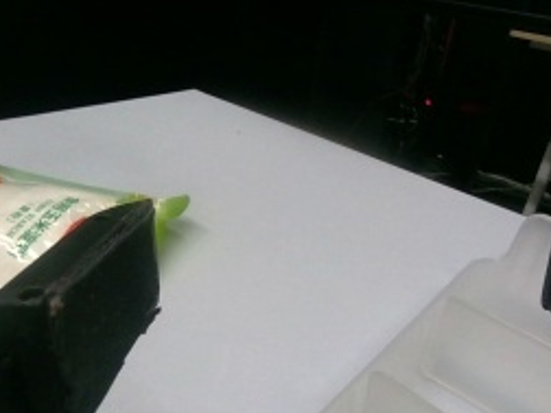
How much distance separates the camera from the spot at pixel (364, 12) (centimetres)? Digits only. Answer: 151.1
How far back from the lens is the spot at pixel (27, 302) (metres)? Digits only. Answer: 0.068
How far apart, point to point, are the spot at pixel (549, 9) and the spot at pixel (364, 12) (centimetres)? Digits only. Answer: 62.3
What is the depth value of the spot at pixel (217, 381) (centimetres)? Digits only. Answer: 27.8
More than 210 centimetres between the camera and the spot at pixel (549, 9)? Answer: Nope
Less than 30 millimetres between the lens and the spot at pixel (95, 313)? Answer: Nope
